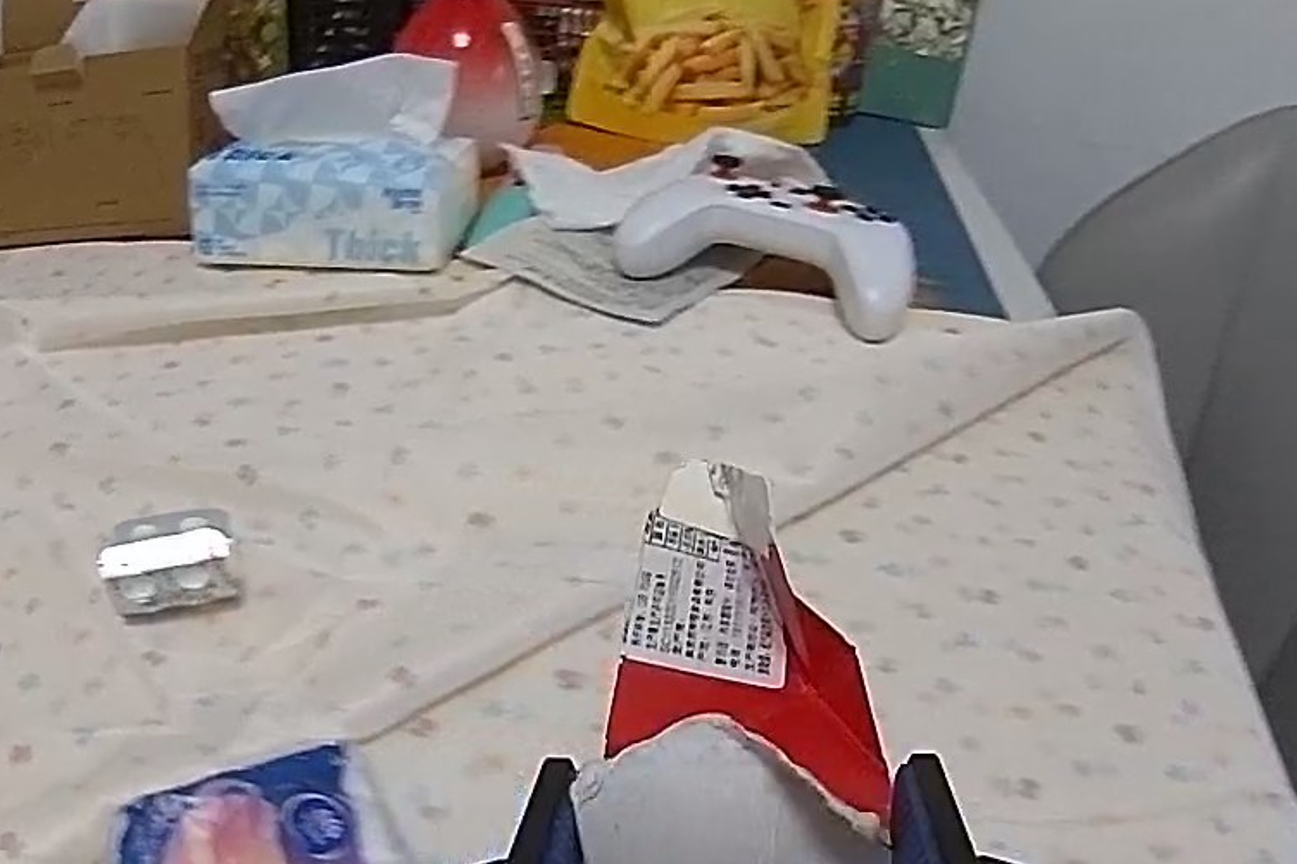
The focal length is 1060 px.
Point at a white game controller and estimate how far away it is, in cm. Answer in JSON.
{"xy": [825, 228], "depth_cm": 51.7}
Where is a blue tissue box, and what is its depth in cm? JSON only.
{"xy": [356, 206], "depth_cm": 47.9}
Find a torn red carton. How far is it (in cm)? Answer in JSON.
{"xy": [739, 773], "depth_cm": 12.1}
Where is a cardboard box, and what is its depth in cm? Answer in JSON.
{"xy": [68, 144], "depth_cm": 48.3}
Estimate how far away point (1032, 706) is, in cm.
33.2
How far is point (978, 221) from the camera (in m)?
0.698
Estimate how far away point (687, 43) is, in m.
0.694
